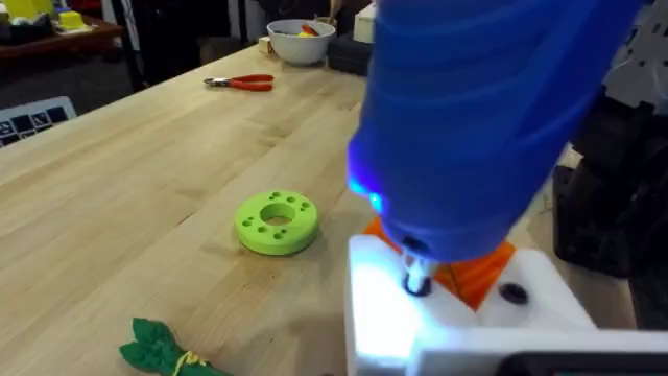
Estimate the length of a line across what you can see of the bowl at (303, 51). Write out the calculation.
Physical size ≈ 12.2 cm
Opposite edges: (271, 41), (328, 41)
Size in pixels = 328 − 271 = 57 px
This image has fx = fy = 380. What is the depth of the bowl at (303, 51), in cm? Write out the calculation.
Depth = focal length × physical size ÷ size in pixels = 380 × 12.2 ÷ 57 = 81.3 cm
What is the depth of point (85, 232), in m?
0.401
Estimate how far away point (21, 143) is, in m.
0.535
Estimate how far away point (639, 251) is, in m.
0.382
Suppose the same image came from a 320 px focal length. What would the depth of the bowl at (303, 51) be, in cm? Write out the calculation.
Depth = focal length × physical size ÷ size in pixels = 320 × 12.2 ÷ 57 = 68.5 cm
